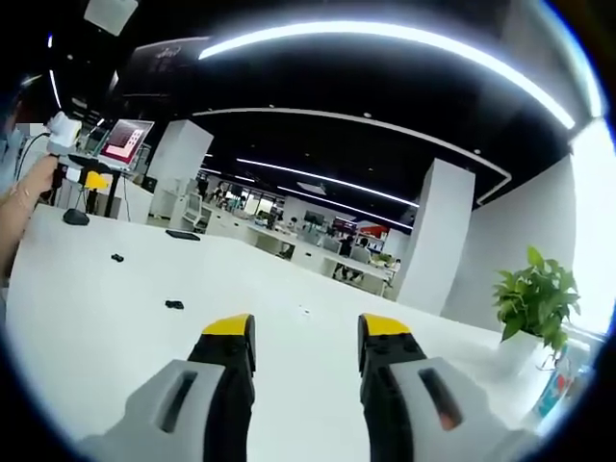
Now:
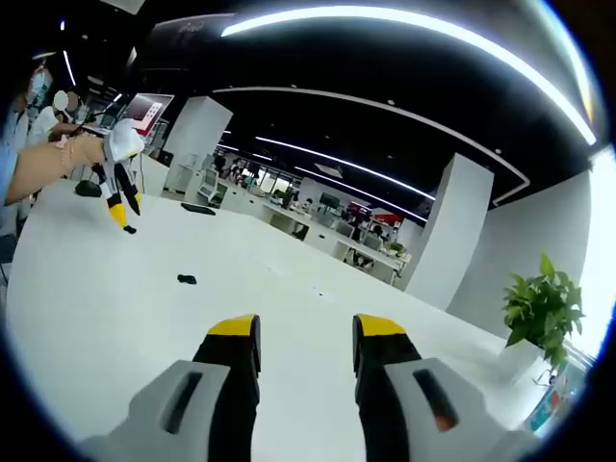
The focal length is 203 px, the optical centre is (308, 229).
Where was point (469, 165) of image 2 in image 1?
[449, 168]
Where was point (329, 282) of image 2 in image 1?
[316, 299]
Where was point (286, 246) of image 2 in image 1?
[273, 267]
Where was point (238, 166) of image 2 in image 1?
[221, 190]
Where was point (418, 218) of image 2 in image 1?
[403, 226]
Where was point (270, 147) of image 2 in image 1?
[253, 169]
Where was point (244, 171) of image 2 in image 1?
[228, 194]
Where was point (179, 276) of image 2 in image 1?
[167, 302]
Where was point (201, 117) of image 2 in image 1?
[182, 141]
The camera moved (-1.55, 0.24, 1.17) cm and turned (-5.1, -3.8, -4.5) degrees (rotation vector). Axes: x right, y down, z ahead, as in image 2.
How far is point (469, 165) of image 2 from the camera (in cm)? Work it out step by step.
Match in image 1: (449, 168)
Lens distortion: too large to triangulate
Estimated depth ≈ 193.5 cm
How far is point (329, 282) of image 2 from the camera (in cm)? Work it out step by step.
Match in image 1: (316, 299)
Lens distortion: small
Without the rotation = (316, 299) rotated by (5.1, 3.8, 4.5) degrees = (324, 280)
Disparity in x = 324 - 329 = -5 px, too small to triangulate
Estimated depth ≈ 60.4 cm
